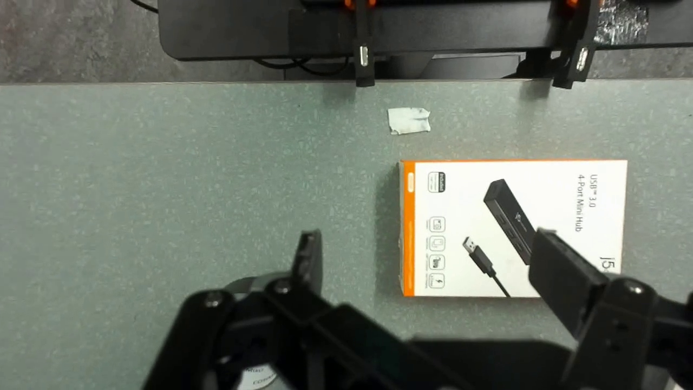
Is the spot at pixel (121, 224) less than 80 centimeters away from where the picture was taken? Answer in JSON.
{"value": true}
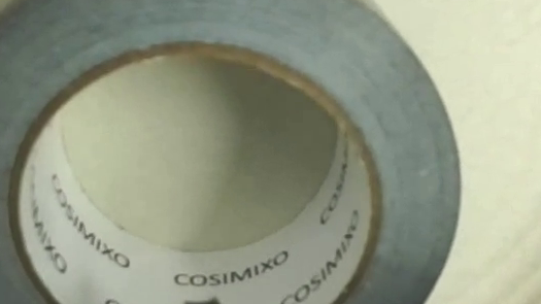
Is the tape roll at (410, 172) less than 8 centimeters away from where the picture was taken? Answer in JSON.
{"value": false}
